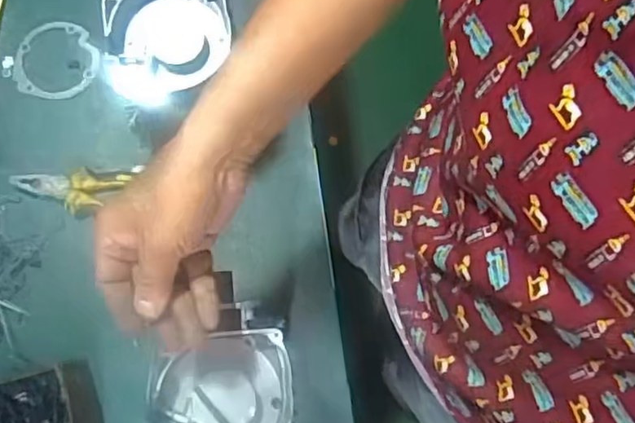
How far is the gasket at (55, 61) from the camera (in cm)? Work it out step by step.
Opposite edges: (11, 61), (100, 61)
Actual span ~ 10.9 cm
Span in pixels = 100 - 11 = 89 px
Focal length ~ 610 px
Depth = focal length * actual span / span in pixels = 610 * 10.9 / 89 = 74.7 cm
